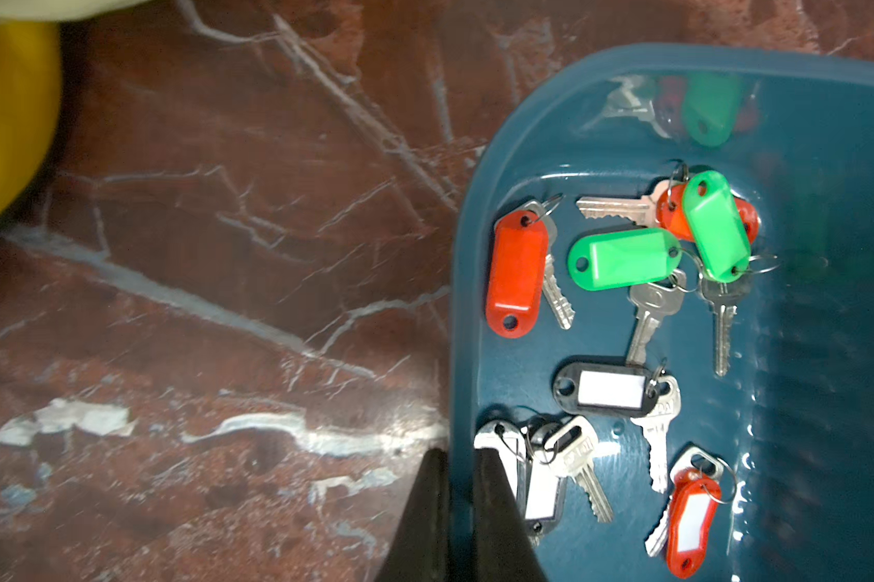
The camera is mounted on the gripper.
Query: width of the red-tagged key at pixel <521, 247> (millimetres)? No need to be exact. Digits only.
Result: 22
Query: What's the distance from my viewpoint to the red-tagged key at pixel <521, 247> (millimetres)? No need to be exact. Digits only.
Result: 138
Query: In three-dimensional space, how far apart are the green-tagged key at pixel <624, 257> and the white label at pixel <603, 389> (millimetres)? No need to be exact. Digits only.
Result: 54
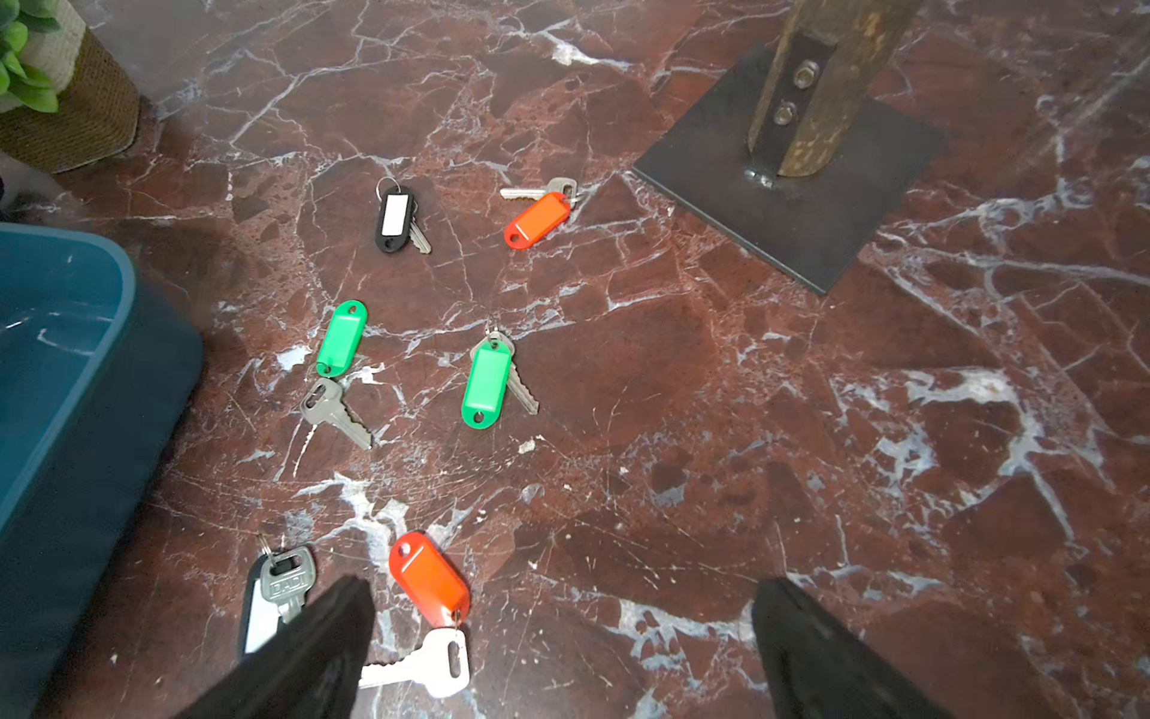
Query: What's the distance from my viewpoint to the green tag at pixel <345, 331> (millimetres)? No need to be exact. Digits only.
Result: 249
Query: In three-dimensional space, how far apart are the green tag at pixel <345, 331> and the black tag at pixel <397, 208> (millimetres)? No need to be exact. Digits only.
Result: 87
